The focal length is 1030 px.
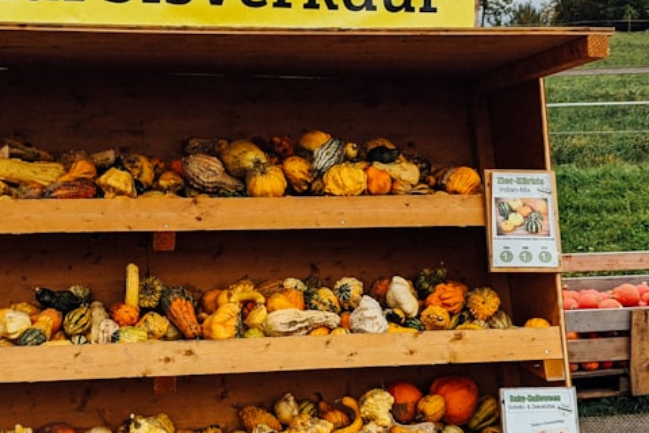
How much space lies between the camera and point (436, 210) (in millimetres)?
3757

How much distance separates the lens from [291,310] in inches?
148

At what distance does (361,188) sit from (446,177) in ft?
1.21

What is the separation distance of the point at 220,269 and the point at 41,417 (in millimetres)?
911

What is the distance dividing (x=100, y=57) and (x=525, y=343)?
6.00 ft

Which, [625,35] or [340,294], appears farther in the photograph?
[625,35]

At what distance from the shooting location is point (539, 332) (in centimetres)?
375

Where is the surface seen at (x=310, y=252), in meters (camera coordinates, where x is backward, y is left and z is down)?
(-4.28, 0.06, 0.15)

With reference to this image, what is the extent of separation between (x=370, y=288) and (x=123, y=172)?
3.72ft

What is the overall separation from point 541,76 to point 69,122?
71.9 inches

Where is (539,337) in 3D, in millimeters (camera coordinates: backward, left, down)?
(-3748, -788, 443)

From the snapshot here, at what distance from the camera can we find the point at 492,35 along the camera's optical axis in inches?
133

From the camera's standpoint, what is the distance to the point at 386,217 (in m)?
3.71

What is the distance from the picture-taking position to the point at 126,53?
3601 mm

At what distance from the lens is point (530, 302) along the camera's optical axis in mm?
4115

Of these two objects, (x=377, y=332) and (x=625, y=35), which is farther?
(x=625, y=35)

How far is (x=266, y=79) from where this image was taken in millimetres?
4281

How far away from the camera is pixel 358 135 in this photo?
4.33 m

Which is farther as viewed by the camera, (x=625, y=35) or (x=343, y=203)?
(x=625, y=35)

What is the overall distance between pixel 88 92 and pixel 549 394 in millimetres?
2133

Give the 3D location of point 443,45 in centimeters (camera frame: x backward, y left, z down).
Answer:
(-352, -40, -57)
